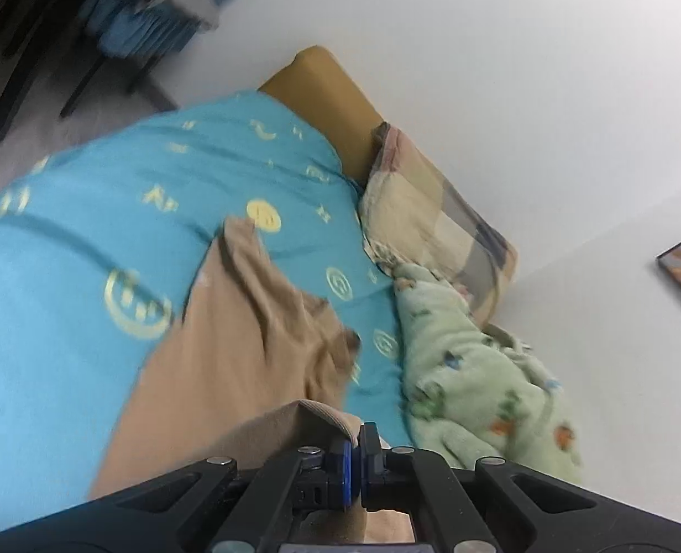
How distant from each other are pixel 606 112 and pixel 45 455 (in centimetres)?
162.4

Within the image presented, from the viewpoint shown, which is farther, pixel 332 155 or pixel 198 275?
pixel 332 155

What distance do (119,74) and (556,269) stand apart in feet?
5.74

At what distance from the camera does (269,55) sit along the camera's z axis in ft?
3.87

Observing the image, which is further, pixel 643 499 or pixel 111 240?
pixel 643 499

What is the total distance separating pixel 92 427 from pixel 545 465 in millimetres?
664

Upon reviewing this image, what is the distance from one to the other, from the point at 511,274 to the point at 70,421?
1.35 m

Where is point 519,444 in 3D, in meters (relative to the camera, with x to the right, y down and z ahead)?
(0.318, 0.290, 0.633)

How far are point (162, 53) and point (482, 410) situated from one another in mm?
1275

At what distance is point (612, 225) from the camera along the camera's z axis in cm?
134.2

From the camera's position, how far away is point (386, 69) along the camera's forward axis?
3.863ft

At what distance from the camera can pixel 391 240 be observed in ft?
3.48

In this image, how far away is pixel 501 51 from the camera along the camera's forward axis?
3.619 ft

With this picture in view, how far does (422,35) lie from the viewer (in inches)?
43.75

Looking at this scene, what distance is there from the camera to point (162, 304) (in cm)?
37.9

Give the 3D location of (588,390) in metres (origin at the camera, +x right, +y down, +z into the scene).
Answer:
(0.696, 0.301, 0.968)

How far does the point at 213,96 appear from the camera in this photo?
126.3cm

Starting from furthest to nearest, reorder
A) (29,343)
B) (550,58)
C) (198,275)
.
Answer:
(550,58), (198,275), (29,343)

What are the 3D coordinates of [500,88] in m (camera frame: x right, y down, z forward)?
(0.503, -0.625, 1.165)

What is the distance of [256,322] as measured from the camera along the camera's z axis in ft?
1.42

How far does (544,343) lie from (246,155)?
105.7 centimetres

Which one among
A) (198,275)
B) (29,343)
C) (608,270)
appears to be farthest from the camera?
(608,270)

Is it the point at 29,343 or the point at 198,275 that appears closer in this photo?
the point at 29,343
